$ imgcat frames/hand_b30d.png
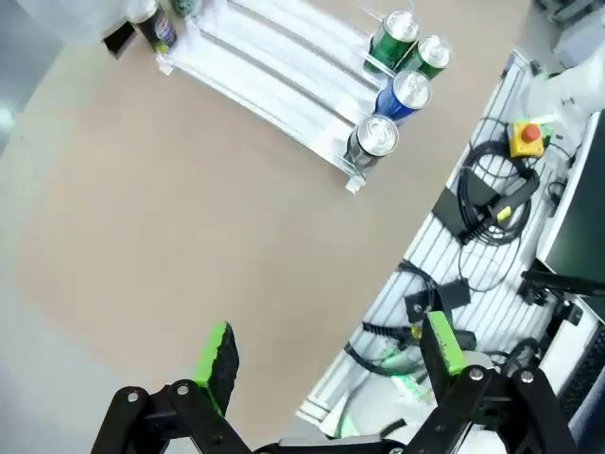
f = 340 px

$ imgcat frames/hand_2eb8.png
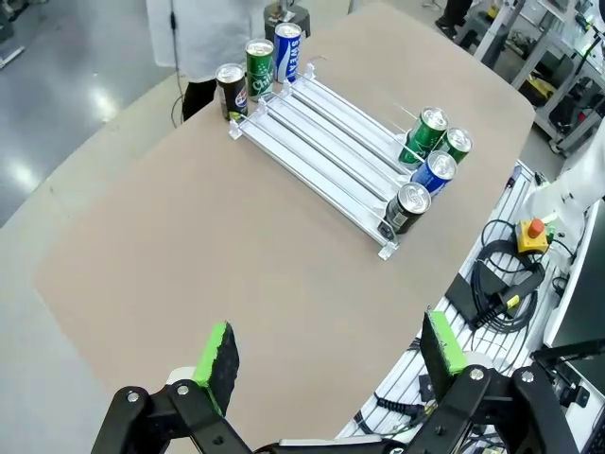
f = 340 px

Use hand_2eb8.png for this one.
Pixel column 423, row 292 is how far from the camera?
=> ~576 millimeters
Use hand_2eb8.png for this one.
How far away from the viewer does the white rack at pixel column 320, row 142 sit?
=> ~646 millimeters
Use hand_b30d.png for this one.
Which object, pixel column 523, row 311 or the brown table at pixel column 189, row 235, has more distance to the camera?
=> pixel column 523, row 311
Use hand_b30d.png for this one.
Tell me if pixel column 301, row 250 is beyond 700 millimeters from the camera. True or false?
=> false
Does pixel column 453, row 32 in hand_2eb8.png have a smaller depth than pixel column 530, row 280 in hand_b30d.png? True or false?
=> false
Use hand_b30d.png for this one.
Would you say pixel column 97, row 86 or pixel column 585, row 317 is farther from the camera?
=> pixel column 585, row 317
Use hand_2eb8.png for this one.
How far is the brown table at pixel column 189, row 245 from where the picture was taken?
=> ~561 millimeters
